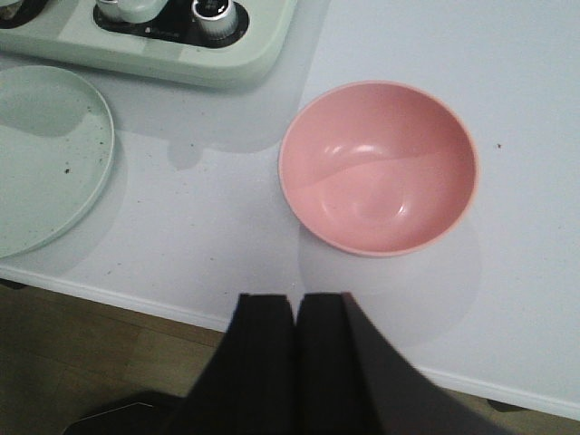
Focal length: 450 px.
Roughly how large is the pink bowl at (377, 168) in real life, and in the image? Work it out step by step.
Actual size ≈ 13.6 cm
Edges: (279, 169), (477, 169)
Apparent size = 477 - 279 = 198 px
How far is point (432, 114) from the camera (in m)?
0.345
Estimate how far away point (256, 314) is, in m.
0.099
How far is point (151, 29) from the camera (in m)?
0.365
